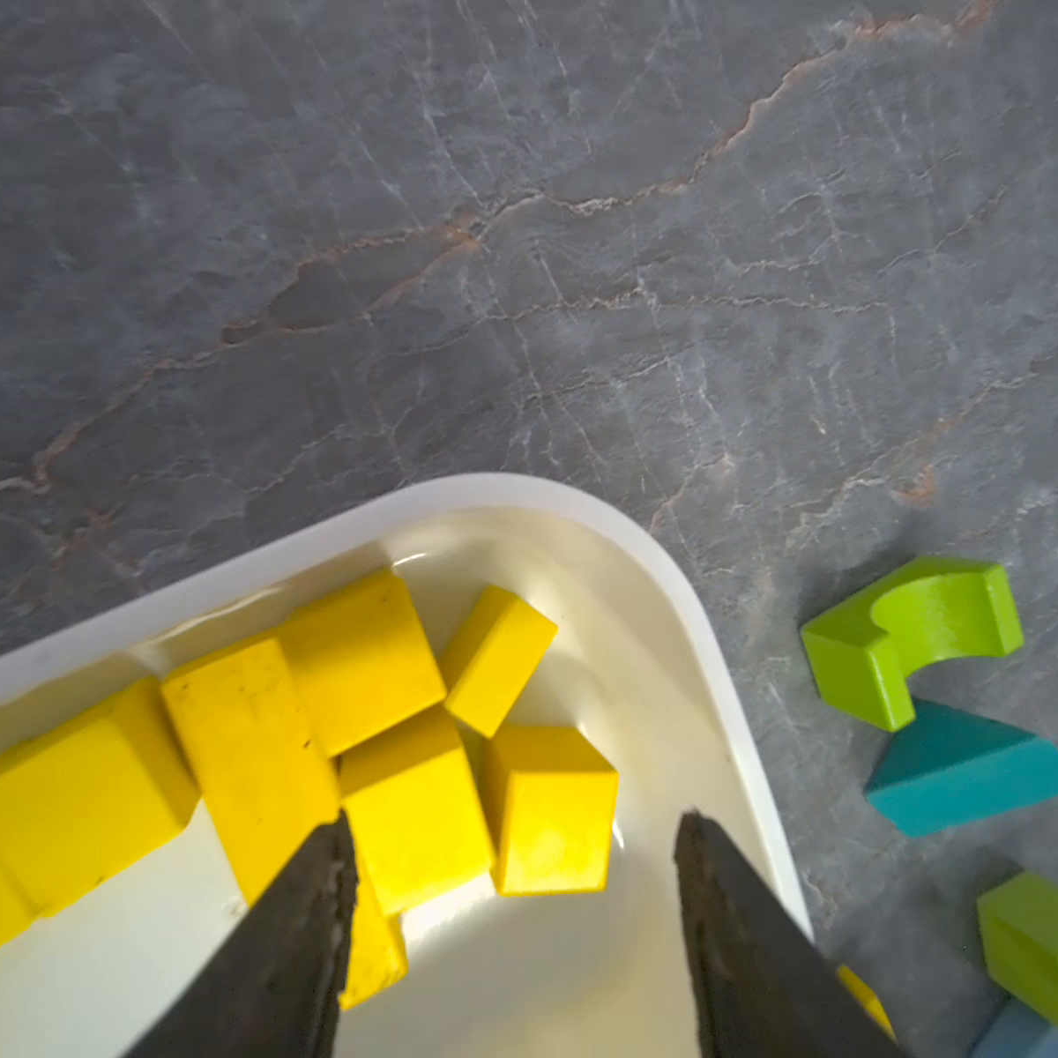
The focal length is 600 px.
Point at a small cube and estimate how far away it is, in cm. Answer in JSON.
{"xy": [493, 655], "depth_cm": 14.4}
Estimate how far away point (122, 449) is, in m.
0.150
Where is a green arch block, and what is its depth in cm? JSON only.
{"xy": [928, 614], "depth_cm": 20.0}
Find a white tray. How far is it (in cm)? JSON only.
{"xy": [546, 975], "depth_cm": 17.9}
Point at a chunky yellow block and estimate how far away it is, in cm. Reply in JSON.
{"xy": [411, 795], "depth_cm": 14.0}
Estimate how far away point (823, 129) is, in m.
0.200
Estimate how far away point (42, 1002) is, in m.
0.147
